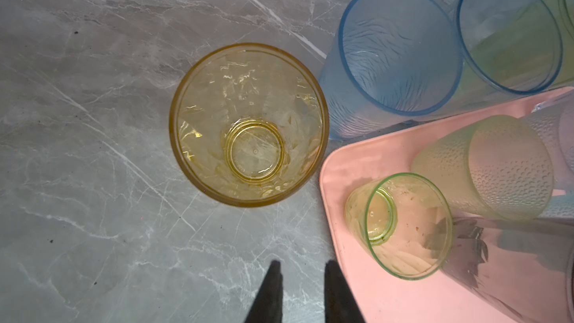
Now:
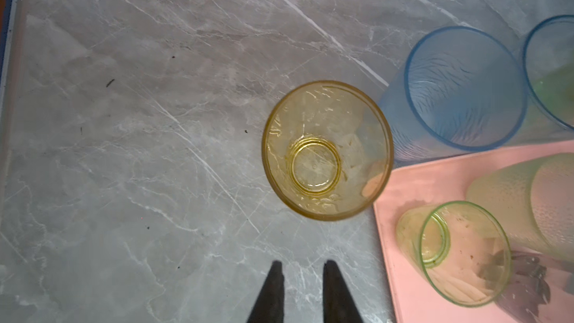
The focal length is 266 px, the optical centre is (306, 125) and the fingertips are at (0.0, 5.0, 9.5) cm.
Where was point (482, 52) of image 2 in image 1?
[419, 16]
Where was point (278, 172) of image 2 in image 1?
[205, 159]
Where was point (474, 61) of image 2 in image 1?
[412, 26]
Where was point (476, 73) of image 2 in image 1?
[414, 39]
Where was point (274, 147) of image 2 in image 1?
[197, 130]
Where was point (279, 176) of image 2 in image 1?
[204, 163]
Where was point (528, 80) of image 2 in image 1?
[462, 41]
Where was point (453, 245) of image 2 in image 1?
[400, 219]
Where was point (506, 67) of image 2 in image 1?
[442, 30]
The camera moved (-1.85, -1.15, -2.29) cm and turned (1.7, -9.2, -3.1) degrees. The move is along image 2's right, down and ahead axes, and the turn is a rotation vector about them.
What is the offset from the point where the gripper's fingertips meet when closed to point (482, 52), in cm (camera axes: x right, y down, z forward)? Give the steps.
Same point in image 1: (419, 16)
Lens distortion: small
Without the rotation = (419, 16) rotated by (-1.7, 9.2, 3.1) degrees = (478, 24)
Disparity in y = 24 - 52 = -28 px
Pixels from centre = 24 - 125 = -101 px
Depth = (focal length * move down - pixels from centre * move ahead) / disparity = (266 * (-1.15) - (-101) * (-2.29)) / (-28) = (-305.9 - 231.29) / (-28) = -537.19 / (-28) = 19.2 cm
Right of the camera ~ 12.8 cm
Down from the camera ~ -4.9 cm
From the fingertips = (right, down, depth) - fingertips = (12.8, -4.9, 19.2) - (0.0, 5.0, 9.5) = (12.8, -9.9, 9.7) cm
Is that point where the fingertips would close? no
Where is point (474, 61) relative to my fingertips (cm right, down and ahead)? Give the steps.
Same point in image 1: (412, 26)
Lens distortion: small, but non-square pixels can throw off triangulation
Estimated depth ~ 20.3 cm
Right of the camera ~ 12.9 cm
Down from the camera ~ -4.6 cm
From the fingertips = (right, down, depth) - fingertips = (12.9, -4.6, 20.3) - (0.0, 5.0, 9.5) = (12.9, -9.6, 10.8) cm
Is that point where the fingertips would close? no
